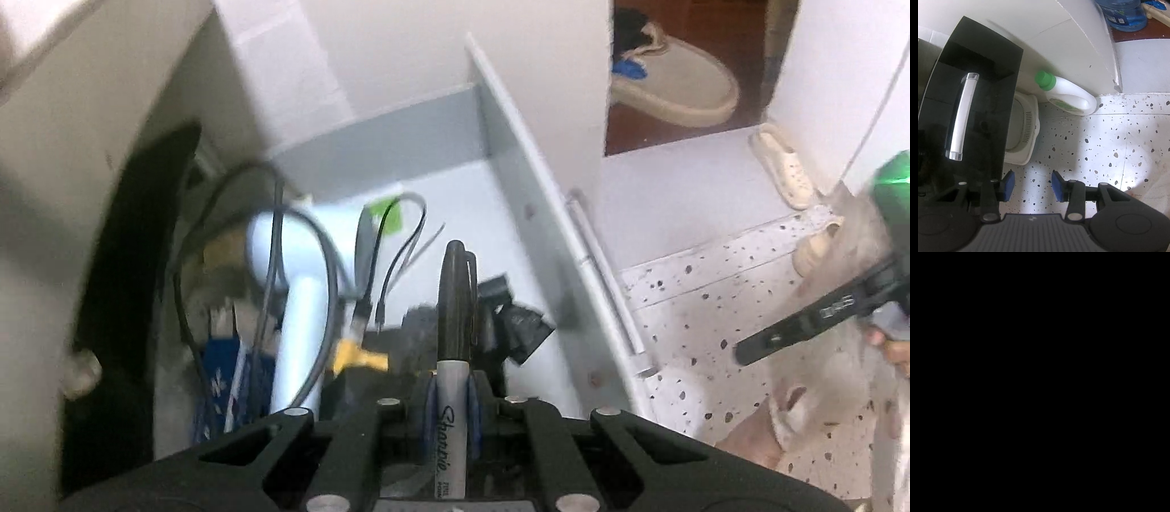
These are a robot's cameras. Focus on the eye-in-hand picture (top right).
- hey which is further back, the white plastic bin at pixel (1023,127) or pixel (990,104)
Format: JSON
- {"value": "white plastic bin at pixel (1023,127)"}
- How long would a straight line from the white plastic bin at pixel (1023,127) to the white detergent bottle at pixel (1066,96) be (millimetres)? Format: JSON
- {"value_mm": 252}
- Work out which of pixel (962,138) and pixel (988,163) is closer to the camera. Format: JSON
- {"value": "pixel (962,138)"}
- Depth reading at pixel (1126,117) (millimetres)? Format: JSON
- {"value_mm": 496}
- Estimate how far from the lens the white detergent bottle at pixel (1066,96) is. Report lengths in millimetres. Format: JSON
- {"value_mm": 493}
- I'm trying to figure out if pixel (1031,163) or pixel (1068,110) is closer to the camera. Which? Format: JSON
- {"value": "pixel (1068,110)"}
